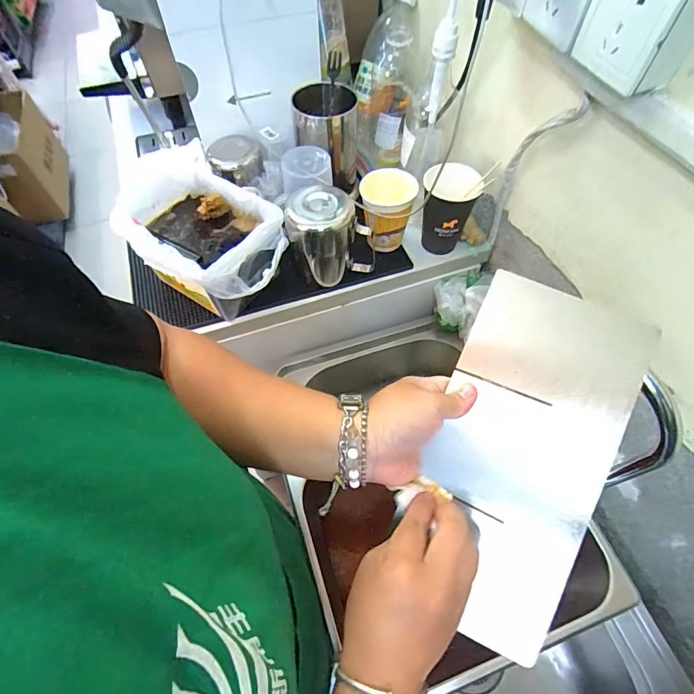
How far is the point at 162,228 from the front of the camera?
24.28 inches

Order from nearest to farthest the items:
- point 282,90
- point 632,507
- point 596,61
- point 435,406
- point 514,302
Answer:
1. point 435,406
2. point 514,302
3. point 596,61
4. point 632,507
5. point 282,90

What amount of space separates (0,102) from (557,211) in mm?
2591

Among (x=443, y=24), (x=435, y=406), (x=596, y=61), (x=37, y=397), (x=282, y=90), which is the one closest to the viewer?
(x=37, y=397)

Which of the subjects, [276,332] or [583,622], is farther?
[276,332]

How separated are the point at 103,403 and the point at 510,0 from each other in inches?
23.77

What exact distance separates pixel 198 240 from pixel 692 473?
70.1 cm

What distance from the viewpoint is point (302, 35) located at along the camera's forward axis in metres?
0.655

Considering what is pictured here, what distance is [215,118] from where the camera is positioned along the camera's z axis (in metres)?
0.689

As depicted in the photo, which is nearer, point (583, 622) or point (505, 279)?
point (505, 279)

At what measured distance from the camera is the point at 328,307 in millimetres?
683

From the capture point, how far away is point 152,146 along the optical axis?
2.722ft

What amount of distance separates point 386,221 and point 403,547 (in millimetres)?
488

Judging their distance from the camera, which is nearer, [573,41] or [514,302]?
[514,302]

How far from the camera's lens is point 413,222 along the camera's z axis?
737 mm

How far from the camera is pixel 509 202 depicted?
25.58 inches

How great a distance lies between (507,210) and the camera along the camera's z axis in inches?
26.09

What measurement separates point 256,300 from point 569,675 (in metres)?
0.720

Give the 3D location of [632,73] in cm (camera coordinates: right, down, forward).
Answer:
(25.1, -24.0, 36.0)

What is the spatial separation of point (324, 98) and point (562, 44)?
39.2cm

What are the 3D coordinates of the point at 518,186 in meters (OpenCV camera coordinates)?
(0.260, -0.243, 0.622)

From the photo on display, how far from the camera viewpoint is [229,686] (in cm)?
14.2

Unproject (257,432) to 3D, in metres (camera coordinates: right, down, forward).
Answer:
(-0.067, 0.064, 0.307)
